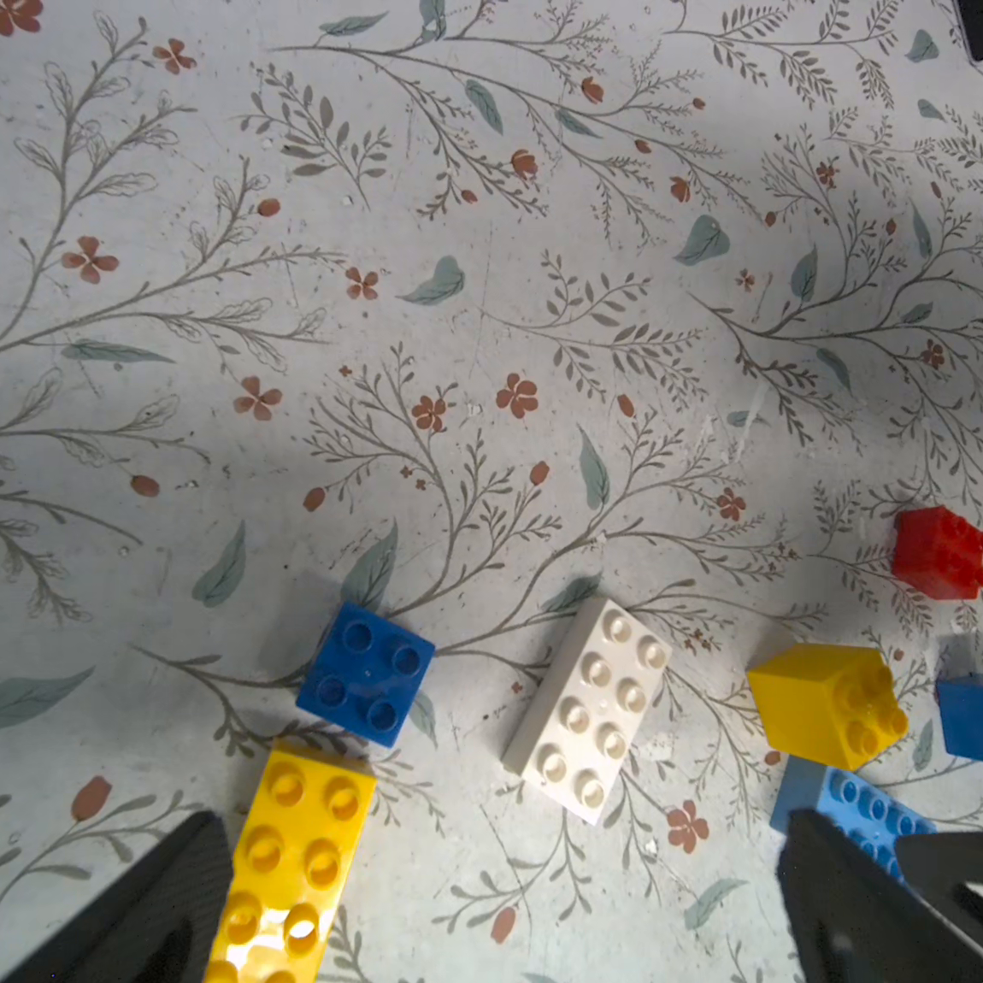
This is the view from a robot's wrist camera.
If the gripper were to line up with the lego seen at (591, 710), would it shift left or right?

right

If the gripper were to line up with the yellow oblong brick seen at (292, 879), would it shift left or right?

left

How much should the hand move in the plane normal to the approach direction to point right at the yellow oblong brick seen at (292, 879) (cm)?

left by 5.8 centimeters; down by 7.0 centimeters

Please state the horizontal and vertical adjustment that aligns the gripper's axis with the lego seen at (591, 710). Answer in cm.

right by 3.2 centimeters; down by 5.6 centimeters

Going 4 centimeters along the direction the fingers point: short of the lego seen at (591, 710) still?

yes

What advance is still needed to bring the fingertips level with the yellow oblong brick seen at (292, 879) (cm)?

about 3.8 centimeters

